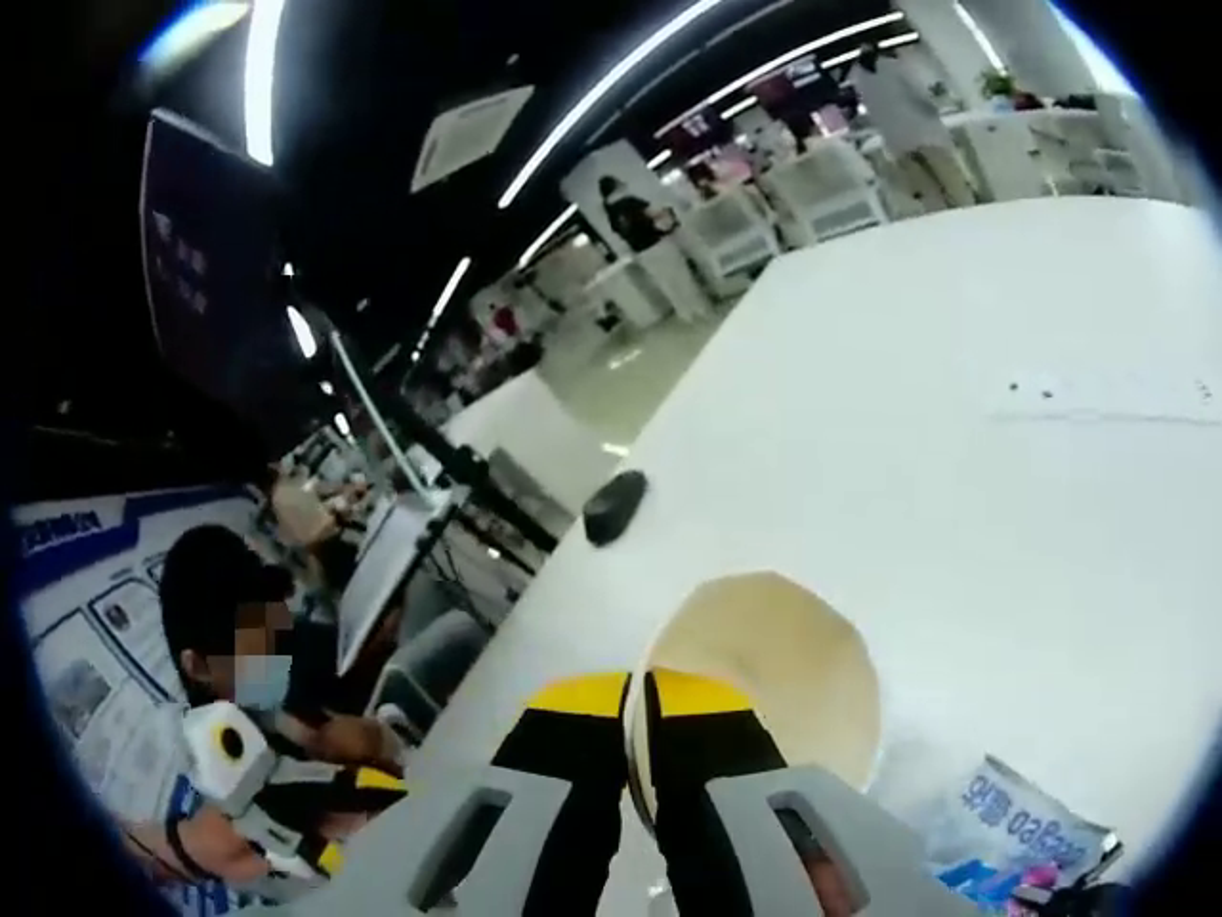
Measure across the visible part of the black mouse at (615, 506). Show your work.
Actual size ≈ 9.0 cm
Edges: (587, 535), (644, 478)
Apparent size = √((644 - 587)² + (535 - 478)²) = 81 px
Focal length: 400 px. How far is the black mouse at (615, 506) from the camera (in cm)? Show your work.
Depth = focal length × actual size / apparent size = 400 × 9.0 / 81 = 44.4 cm
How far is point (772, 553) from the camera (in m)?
0.293
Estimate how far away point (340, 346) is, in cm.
35.2
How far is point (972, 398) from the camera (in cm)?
24.2
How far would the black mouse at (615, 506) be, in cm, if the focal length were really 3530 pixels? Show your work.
Depth = focal length × actual size / apparent size = 3530 × 9.0 / 81 = 392.2 cm
